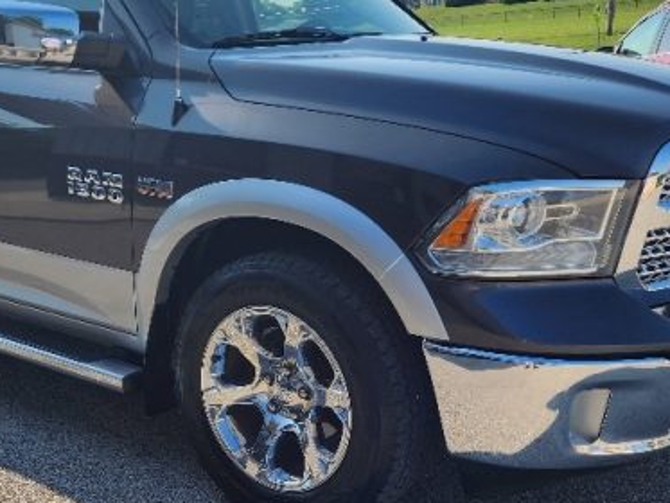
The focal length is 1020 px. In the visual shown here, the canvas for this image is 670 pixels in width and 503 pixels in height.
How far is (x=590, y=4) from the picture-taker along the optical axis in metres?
66.5

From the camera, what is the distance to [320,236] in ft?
9.97

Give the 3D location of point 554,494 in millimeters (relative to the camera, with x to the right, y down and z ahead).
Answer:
(753, 842, 3561)

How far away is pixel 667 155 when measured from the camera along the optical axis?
280 cm

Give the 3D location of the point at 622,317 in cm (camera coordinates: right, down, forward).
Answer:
(74, 17, 272)

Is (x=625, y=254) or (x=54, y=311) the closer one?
(x=625, y=254)

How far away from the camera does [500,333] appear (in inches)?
105

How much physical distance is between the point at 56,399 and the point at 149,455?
769mm

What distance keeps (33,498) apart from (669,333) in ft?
6.92

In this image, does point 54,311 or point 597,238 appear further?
point 54,311

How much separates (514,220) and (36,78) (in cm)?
186

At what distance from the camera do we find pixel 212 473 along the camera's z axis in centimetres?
333

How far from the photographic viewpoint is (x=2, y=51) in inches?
130

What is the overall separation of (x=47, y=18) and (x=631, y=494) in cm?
250

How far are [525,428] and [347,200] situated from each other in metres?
0.78

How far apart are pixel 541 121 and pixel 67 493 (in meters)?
2.00

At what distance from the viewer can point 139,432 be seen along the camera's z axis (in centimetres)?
401

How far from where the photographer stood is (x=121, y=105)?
11.0 ft

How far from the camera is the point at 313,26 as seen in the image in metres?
3.91

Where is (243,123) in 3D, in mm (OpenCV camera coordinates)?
(-278, -386, 3083)

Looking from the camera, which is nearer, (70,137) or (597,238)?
(597,238)
